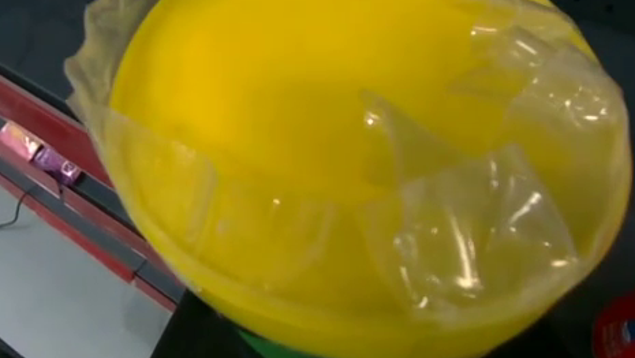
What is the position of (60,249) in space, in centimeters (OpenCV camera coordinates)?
(-74.7, 20.5, 126.9)

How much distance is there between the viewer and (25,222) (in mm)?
1318

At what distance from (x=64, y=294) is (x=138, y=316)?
9.17 inches

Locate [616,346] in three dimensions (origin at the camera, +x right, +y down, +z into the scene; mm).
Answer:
(141, 79, 212)

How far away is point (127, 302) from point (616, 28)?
119.8 cm

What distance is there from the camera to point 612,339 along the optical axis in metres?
0.215

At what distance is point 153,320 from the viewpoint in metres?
1.156

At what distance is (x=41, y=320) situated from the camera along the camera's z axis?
3.859 ft

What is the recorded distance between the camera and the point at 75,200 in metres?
0.805

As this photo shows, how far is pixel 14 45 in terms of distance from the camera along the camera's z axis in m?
0.395

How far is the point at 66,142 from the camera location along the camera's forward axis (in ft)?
1.156

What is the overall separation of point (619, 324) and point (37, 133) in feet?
1.392

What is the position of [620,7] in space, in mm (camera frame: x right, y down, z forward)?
(232, -131, 353)

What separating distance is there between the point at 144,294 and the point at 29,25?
3.039 feet

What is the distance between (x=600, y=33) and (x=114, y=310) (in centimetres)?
121.5

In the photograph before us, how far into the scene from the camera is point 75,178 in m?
0.811

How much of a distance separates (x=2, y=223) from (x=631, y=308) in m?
1.568

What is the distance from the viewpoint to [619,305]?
0.224 metres
